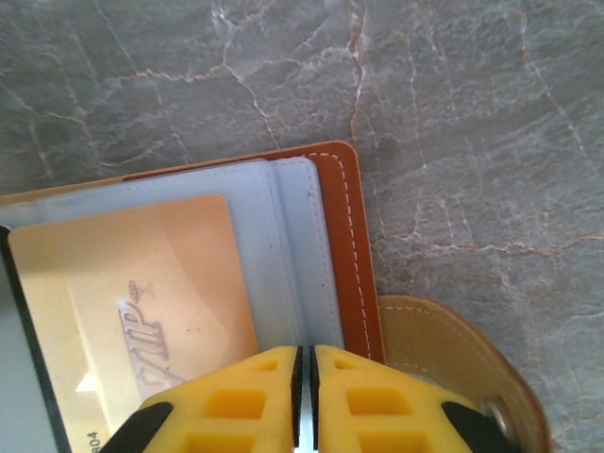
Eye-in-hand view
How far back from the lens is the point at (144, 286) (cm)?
around 8.8 cm
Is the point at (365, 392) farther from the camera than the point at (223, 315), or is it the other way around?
the point at (223, 315)
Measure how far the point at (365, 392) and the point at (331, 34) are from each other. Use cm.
around 7.9 cm
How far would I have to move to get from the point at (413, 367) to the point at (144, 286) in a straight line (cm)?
around 7.0 cm
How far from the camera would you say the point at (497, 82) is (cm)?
around 8.7 cm
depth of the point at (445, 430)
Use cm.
around 5.5 cm
